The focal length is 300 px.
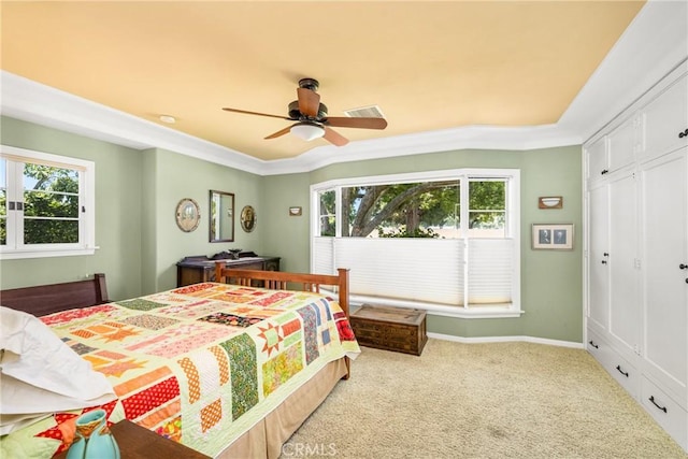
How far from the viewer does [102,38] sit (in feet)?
6.29

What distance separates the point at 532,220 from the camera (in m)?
3.72

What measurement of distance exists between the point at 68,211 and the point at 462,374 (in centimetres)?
437

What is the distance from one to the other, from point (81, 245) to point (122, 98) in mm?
1659

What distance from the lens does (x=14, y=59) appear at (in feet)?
7.05

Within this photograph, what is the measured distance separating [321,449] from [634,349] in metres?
2.61

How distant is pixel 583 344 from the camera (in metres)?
3.46

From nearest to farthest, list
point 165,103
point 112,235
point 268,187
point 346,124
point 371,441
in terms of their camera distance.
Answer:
1. point 371,441
2. point 346,124
3. point 165,103
4. point 112,235
5. point 268,187

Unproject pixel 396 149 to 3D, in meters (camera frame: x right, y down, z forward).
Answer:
(0.72, -1.10, 4.09)

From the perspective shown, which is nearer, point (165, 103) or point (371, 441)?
point (371, 441)

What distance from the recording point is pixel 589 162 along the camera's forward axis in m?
3.35

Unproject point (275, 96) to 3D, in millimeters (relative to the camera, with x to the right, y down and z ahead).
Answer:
(-624, -1219, 2715)

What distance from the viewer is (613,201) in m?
2.80

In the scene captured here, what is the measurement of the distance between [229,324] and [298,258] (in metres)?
3.16

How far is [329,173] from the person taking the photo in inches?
182

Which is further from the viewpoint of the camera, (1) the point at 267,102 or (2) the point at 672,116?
(1) the point at 267,102

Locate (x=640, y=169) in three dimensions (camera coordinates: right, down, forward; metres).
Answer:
(2.36, -0.48, 2.37)

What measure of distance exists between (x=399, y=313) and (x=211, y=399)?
2.67 m

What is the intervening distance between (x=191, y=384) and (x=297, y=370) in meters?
0.83

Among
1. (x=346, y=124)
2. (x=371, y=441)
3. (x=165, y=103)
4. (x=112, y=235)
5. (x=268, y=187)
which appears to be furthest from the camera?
(x=268, y=187)

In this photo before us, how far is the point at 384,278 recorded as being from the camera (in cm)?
421

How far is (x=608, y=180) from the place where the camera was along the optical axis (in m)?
2.88

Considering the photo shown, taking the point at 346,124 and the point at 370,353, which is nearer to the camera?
the point at 346,124
